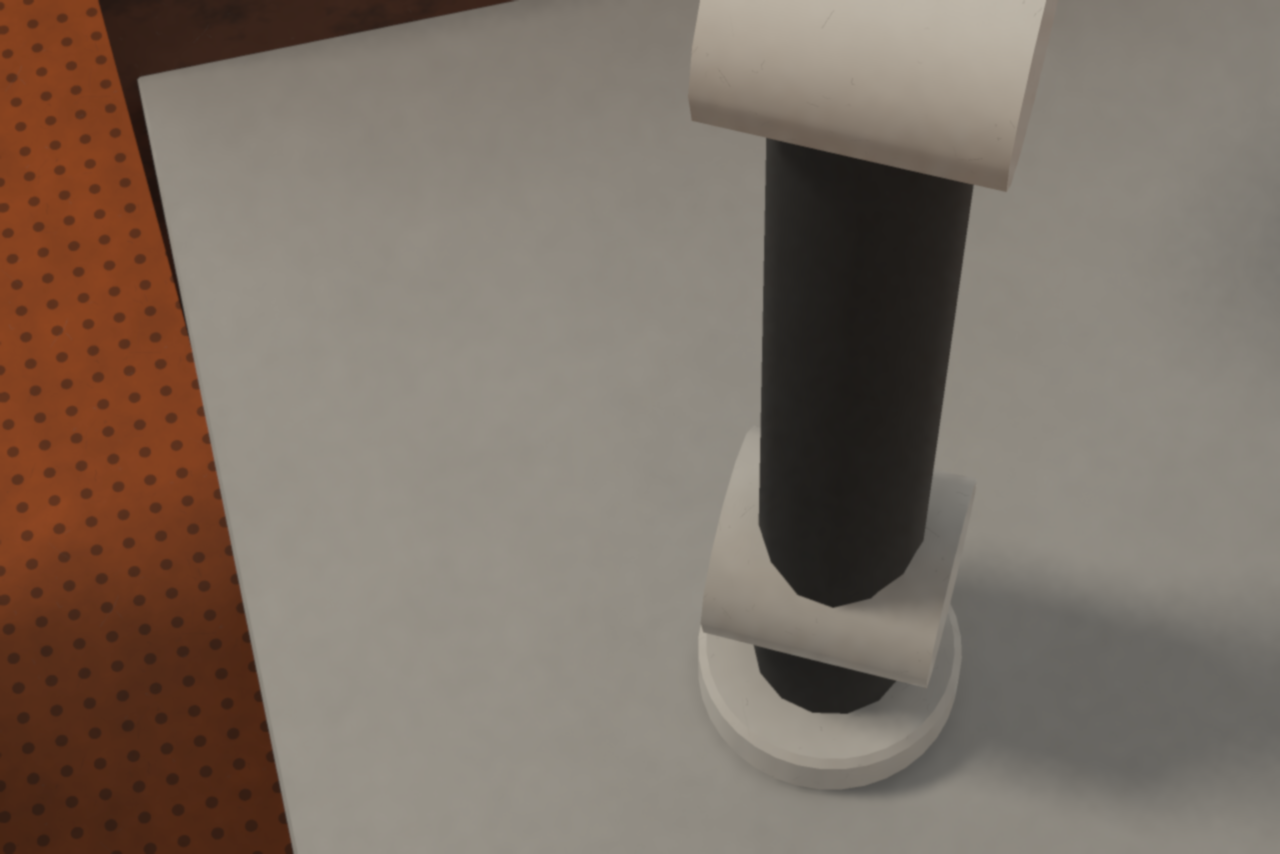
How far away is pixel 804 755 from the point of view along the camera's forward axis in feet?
5.221

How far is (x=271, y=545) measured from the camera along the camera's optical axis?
1.688 meters

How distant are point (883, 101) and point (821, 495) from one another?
0.351m

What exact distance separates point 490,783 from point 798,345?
0.445 m

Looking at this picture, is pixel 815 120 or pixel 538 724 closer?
pixel 815 120

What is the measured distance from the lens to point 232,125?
1815 millimetres

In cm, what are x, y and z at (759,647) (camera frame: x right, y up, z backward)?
(6.0, -11.0, -159.4)

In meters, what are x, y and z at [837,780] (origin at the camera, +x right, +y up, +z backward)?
(0.099, -0.178, -1.605)

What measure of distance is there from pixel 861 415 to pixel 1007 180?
0.240m

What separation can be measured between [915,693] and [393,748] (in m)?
0.268

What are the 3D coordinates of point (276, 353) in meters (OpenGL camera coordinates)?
(-0.199, 0.040, -1.744)

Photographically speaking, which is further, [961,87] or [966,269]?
[966,269]

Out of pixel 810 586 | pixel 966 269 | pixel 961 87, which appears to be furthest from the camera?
pixel 966 269

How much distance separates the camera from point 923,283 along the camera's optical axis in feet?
3.943

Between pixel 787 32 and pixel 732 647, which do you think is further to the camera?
pixel 732 647

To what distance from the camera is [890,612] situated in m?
1.480

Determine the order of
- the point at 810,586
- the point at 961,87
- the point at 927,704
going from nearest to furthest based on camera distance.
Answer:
1. the point at 961,87
2. the point at 810,586
3. the point at 927,704

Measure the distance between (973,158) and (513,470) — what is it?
2.237ft

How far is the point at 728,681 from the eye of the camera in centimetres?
161.1

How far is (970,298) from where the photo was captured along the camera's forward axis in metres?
1.756

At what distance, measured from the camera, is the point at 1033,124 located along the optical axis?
1.810 meters

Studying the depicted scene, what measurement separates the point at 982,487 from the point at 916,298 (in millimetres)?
503

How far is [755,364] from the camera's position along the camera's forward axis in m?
1.738
